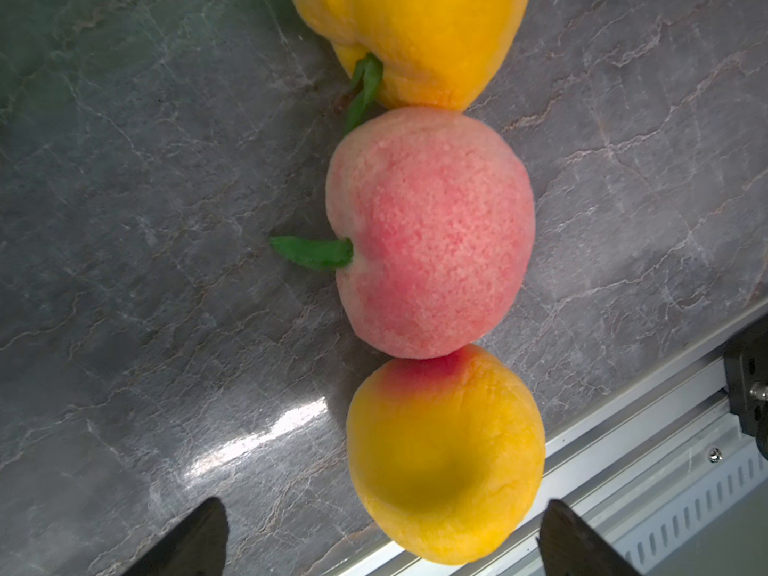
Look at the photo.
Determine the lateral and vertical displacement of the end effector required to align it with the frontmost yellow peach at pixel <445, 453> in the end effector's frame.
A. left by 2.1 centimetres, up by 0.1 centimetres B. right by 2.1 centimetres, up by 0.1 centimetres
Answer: B
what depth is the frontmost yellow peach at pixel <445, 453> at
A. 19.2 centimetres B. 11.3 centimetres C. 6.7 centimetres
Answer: B
